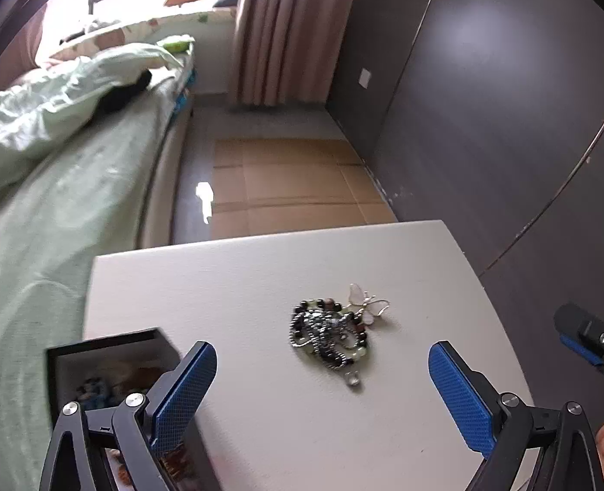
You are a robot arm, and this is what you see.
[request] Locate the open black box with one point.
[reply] (112,369)
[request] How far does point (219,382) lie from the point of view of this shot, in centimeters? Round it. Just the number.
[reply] 18
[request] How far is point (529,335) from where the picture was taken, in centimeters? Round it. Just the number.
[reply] 44
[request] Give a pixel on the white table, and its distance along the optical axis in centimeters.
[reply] (276,420), 16cm
